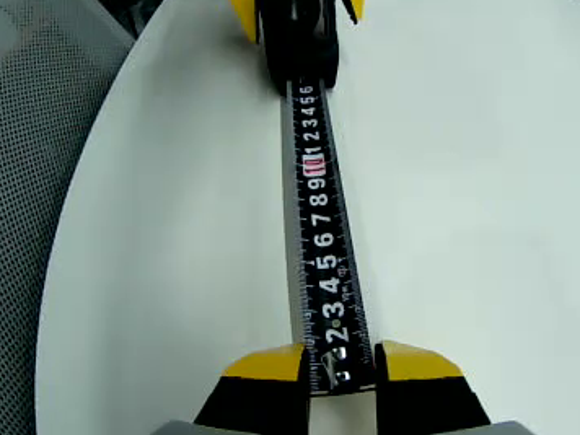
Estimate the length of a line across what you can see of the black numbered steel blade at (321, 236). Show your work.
Real size ~ 2.7 cm
Edges: (288, 242), (349, 232)
Size in the image = sqrt((349 - 288)**2 + (242 - 232)**2) = 62 px
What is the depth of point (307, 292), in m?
0.134
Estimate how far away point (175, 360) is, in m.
0.124
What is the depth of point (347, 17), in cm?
27.6
